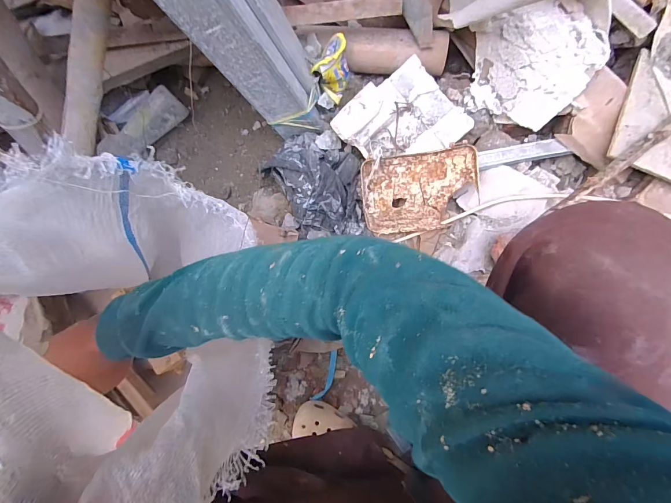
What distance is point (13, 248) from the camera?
0.254m

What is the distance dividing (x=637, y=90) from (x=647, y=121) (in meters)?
0.055

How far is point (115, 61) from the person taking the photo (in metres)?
0.542

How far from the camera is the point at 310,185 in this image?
0.555 metres

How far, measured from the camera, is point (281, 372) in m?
0.629

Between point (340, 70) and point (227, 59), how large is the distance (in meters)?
0.200

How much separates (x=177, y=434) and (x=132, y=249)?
0.991ft

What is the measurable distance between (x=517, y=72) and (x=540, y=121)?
88 mm

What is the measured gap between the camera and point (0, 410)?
16.2 centimetres

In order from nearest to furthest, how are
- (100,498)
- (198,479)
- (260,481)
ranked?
1. (100,498)
2. (198,479)
3. (260,481)

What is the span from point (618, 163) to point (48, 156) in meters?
0.698

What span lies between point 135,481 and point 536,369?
0.224 meters

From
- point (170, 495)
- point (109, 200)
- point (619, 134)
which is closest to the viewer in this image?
point (170, 495)

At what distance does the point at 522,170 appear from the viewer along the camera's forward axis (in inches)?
22.94

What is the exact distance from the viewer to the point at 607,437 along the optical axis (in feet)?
0.358

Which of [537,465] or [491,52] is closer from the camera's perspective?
[537,465]

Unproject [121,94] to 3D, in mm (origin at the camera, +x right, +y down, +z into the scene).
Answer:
(-463, -339, 725)

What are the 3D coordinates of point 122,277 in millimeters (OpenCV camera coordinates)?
(-266, 33, 421)

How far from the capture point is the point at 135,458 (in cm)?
20.3

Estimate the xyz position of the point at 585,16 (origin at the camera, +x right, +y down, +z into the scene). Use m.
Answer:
(0.387, -0.363, 0.519)

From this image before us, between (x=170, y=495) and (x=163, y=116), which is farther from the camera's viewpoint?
(x=163, y=116)

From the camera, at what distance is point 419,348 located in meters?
0.165

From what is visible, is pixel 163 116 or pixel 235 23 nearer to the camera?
pixel 235 23
